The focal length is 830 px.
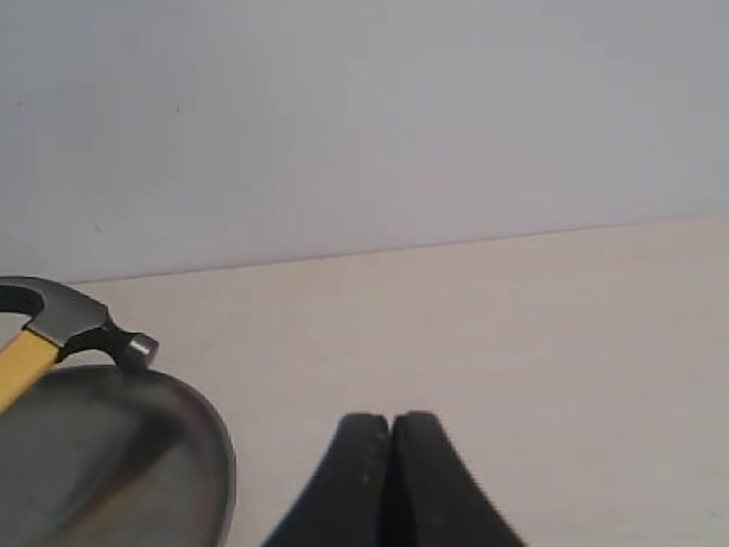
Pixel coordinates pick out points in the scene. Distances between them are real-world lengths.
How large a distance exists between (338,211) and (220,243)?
97mm

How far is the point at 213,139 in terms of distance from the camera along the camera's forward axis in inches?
22.00

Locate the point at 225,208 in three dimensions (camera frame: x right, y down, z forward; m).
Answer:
(-0.099, -0.046, 0.591)

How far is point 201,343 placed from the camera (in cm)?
54.7

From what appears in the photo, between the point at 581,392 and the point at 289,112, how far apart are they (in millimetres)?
254

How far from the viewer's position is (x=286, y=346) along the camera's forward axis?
52.2 centimetres

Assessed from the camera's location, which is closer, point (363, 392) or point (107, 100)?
point (363, 392)

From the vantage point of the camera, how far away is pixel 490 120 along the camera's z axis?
51.4 cm

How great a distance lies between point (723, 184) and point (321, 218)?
0.26 m

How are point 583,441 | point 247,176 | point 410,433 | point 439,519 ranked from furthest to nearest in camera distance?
1. point 247,176
2. point 583,441
3. point 410,433
4. point 439,519

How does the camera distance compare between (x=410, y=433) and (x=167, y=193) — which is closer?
(x=410, y=433)

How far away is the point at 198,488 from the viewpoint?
1.416 ft

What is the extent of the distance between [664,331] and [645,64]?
15.4 centimetres

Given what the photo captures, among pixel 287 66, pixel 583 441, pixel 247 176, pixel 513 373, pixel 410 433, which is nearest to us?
pixel 410 433

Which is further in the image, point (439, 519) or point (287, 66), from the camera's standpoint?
point (287, 66)

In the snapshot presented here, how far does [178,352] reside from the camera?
546mm

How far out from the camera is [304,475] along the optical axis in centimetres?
42.8

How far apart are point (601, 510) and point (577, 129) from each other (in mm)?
239

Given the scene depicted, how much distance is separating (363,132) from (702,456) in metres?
0.28

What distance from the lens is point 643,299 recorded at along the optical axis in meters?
0.48

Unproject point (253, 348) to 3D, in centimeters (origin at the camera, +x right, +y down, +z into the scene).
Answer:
(-7.0, 4.7, 52.8)

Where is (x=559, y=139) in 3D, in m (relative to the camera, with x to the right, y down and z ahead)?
(0.122, -0.084, 0.514)

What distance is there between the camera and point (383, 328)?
1.689 feet
